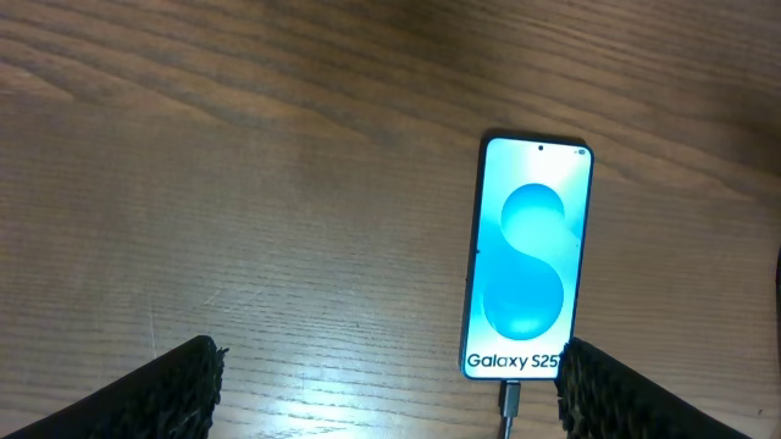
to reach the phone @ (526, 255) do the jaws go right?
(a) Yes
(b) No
(a)
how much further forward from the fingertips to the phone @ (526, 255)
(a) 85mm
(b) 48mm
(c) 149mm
(c)
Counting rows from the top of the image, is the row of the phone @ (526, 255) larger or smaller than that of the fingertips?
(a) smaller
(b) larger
(a)
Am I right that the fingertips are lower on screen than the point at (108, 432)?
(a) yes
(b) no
(b)
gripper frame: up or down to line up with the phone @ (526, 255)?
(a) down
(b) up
(a)
